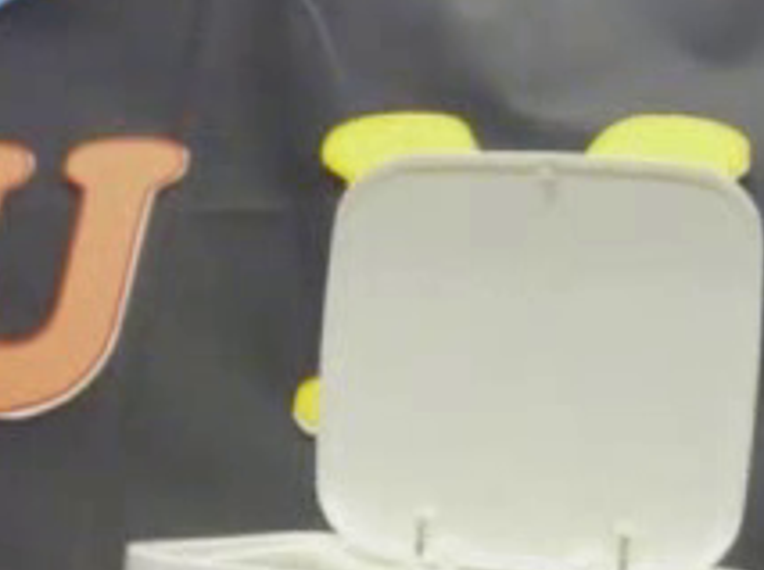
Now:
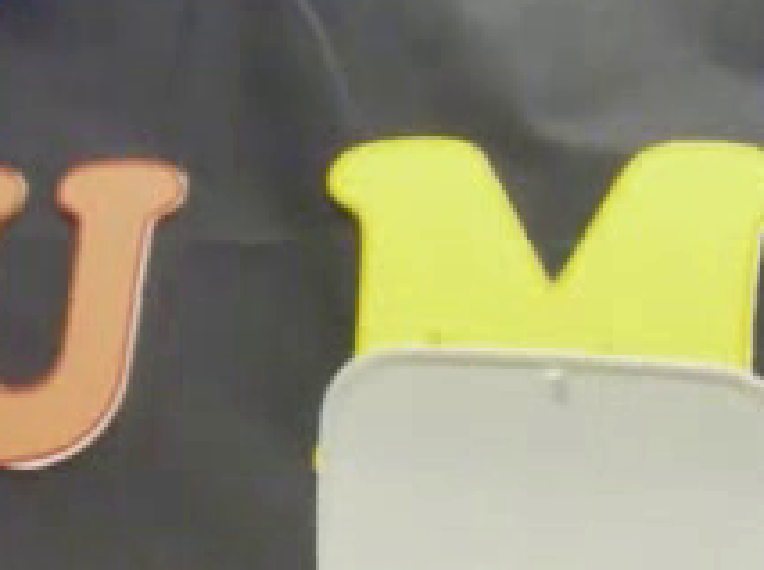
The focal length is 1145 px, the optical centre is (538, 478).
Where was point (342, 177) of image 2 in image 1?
[336, 147]
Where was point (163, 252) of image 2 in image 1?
[161, 219]
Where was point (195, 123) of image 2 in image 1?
[200, 105]
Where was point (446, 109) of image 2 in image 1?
[433, 90]
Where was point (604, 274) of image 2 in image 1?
hidden
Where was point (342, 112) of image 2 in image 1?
[339, 93]
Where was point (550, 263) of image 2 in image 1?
hidden
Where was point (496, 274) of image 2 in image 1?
hidden
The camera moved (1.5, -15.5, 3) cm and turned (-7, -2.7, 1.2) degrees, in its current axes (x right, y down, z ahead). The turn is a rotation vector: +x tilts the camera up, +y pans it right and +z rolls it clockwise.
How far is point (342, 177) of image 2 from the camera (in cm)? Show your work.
In image 1: (336, 147)
Lens distortion: too large to triangulate
Depth by eye: about 85.6 cm
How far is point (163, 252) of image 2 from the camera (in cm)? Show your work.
In image 1: (161, 219)
Lens distortion: too large to triangulate
Depth by eye: about 89.2 cm
